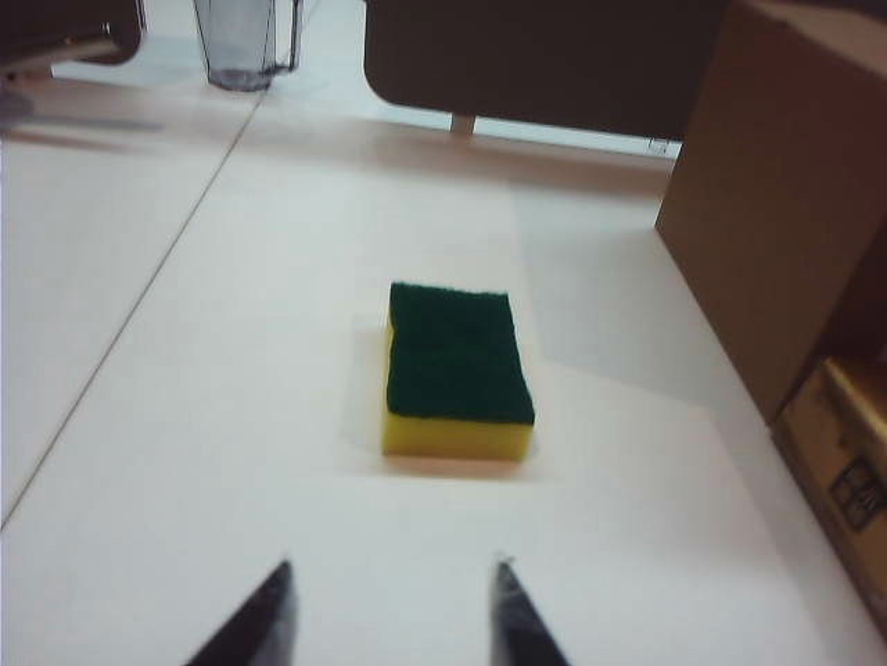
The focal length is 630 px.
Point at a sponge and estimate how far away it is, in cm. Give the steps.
Position in the image: (458, 372)
Edges: (385, 369), (524, 378)
Size in pixels = √((524 - 385)² + (378 - 369)²) = 139 px
Actual size ≈ 6.8 cm
Depth = focal length × actual size / size in pixels = 630 × 6.8 / 139 = 30.8 cm
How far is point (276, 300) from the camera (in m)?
0.380
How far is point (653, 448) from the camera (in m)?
0.326
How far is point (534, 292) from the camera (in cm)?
43.1
